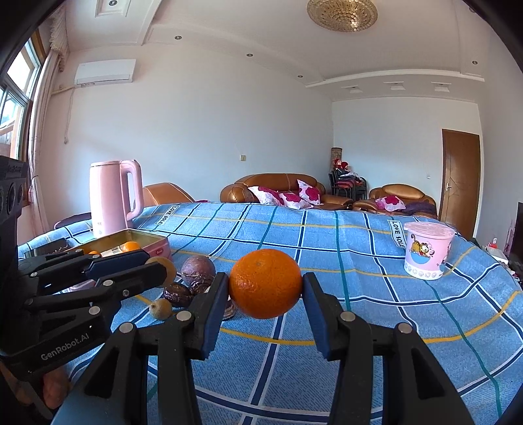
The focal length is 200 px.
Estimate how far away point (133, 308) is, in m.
0.193
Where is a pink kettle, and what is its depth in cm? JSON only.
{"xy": [111, 213], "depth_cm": 43.3}
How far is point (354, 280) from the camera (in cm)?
27.0
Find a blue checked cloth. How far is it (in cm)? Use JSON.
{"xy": [347, 248], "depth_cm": 37.5}
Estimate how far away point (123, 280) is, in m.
0.103
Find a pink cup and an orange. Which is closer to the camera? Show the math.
Pink cup: at (429, 241), depth ≈ 23.8 cm
Orange: at (265, 278), depth ≈ 10.8 cm
Depths: 10.8 < 23.8
Answer: orange
